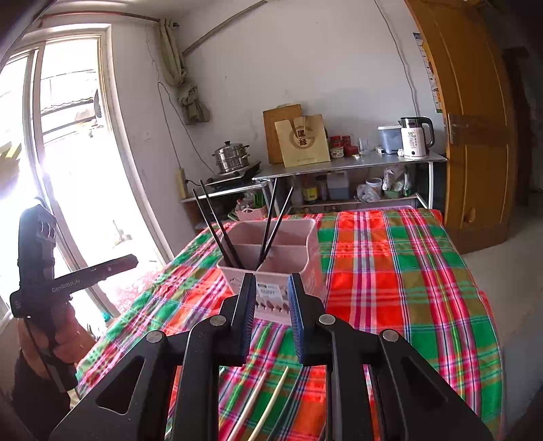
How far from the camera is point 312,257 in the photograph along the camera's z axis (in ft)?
0.95

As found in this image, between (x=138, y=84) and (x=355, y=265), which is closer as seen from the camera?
(x=355, y=265)

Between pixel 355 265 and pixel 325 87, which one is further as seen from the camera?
pixel 325 87

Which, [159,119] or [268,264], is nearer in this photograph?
[268,264]

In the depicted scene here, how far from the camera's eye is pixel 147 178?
4.129ft

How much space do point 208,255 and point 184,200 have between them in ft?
3.53

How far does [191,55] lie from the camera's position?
4.403 ft

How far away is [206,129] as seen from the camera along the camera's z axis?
5.519 ft

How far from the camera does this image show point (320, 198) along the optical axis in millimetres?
1567

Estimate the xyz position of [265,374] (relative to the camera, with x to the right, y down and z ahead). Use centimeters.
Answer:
(-0.6, 20.2, 23.8)

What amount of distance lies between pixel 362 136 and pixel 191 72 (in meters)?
1.59

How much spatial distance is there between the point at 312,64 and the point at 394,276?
157.6 centimetres

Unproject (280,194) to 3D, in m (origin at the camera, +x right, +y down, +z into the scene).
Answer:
(0.076, -0.233, 1.436)

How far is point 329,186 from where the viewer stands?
1479mm

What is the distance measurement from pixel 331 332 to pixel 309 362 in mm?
14

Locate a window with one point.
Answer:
(68, 170)

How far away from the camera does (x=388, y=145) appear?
44.68 inches

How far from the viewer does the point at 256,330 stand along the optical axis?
318mm
